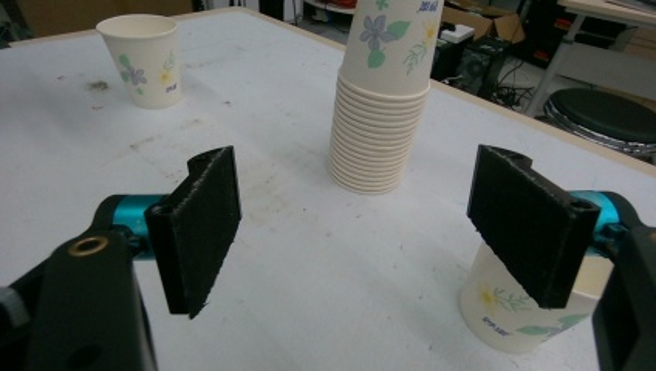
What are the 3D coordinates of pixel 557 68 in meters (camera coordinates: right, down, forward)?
(1.052, -0.532, 1.526)

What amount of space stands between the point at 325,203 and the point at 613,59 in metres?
1.774

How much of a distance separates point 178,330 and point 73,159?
0.203 m

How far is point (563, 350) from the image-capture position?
0.207m

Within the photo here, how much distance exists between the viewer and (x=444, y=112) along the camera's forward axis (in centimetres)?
42.7

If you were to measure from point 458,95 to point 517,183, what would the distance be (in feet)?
1.375

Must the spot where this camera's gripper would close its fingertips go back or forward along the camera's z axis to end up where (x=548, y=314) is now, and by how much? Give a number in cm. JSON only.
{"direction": "forward", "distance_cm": 5.1}

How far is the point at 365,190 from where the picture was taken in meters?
0.293

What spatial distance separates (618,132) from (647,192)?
72.5 cm

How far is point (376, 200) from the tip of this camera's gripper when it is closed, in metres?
0.184

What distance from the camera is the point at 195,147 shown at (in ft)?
1.066

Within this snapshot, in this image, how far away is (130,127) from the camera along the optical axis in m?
0.341

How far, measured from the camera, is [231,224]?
0.101 m

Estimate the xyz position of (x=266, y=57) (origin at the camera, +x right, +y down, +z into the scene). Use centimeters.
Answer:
(-9.2, -19.2, 50.8)

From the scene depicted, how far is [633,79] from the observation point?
143.6 cm

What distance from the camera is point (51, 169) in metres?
0.286

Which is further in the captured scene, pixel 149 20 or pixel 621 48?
pixel 621 48

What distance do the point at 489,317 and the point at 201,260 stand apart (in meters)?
0.175

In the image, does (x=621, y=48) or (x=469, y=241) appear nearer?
(x=469, y=241)

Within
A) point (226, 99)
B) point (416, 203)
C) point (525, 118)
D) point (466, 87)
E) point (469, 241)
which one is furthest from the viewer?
point (466, 87)

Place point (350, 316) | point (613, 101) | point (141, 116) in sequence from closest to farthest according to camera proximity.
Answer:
point (350, 316), point (141, 116), point (613, 101)

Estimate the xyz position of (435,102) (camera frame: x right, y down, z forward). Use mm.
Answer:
(142, -108, 442)

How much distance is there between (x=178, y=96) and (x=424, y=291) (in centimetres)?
33.1

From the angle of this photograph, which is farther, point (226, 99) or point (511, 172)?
point (226, 99)

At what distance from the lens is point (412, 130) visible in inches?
10.52

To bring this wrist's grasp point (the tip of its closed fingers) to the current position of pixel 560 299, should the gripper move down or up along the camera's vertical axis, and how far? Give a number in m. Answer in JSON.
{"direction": "down", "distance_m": 0.021}

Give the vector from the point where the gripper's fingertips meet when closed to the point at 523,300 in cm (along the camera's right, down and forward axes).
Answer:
(8.9, 5.1, 5.4)
